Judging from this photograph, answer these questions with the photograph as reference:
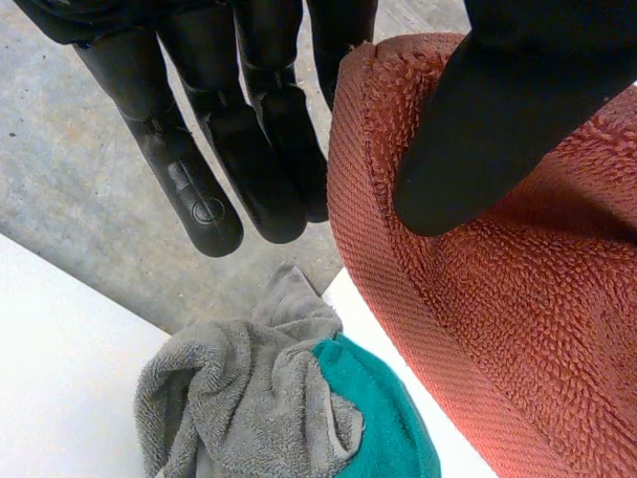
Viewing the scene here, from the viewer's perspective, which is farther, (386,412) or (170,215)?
(170,215)

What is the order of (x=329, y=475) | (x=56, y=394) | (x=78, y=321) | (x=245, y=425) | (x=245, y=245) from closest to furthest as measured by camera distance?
(x=329, y=475), (x=245, y=425), (x=56, y=394), (x=78, y=321), (x=245, y=245)

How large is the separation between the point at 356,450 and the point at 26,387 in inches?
12.75

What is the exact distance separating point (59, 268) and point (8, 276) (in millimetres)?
73

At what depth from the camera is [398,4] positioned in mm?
552

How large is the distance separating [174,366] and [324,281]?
305mm

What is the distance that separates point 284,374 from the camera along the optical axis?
352mm

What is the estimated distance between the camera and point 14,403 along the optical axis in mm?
367

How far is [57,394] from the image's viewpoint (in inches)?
15.76

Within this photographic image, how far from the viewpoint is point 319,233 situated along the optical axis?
0.612 m

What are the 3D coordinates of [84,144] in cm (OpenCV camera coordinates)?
(-31.3, -12.7, 55.3)

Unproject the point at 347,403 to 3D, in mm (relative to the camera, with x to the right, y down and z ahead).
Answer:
(22, 124, 309)

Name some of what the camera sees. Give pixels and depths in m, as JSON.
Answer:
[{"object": "teal cloth", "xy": [381, 435], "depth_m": 0.265}]

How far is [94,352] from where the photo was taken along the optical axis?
0.482 m

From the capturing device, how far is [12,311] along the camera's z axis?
1.506 feet

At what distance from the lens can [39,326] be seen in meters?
0.464

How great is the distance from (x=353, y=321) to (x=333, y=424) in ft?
0.594
